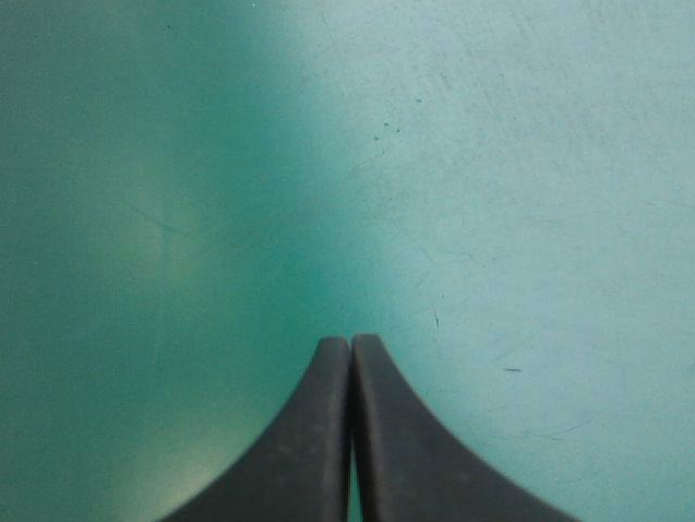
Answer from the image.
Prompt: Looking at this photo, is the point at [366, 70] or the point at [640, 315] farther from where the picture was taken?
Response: The point at [366, 70].

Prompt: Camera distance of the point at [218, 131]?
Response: 41.1 cm.

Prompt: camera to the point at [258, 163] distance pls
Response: 39.6 cm.

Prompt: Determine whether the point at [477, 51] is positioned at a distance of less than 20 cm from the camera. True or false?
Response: False.

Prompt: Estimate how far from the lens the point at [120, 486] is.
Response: 34.2 cm.

